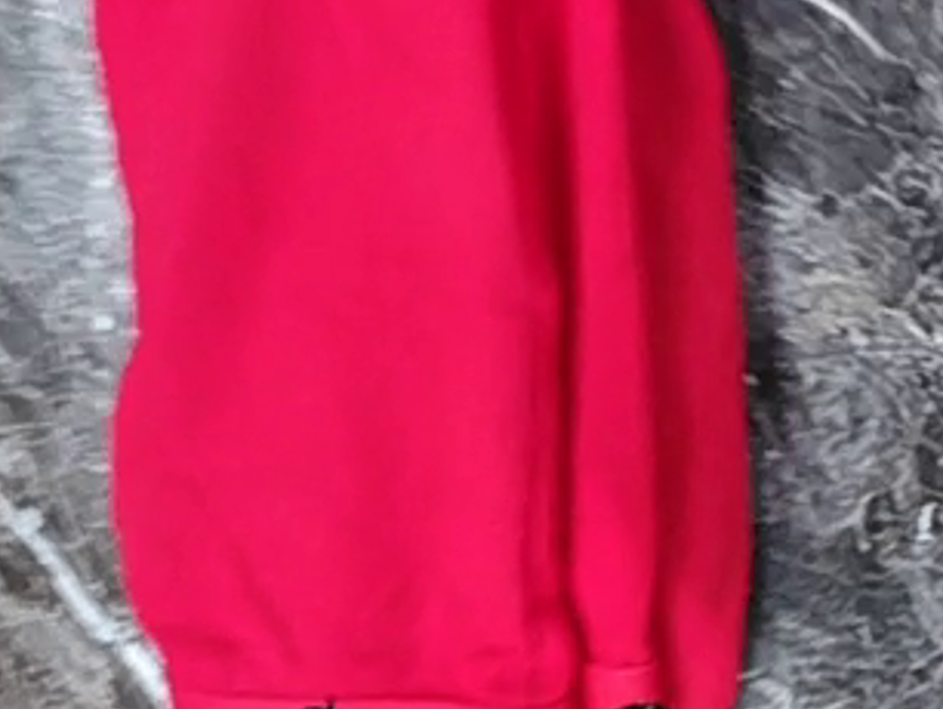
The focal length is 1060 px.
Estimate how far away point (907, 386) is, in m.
0.145
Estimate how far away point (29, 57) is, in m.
0.188
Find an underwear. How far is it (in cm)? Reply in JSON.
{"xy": [380, 269], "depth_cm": 13.8}
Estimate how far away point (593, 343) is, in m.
0.134
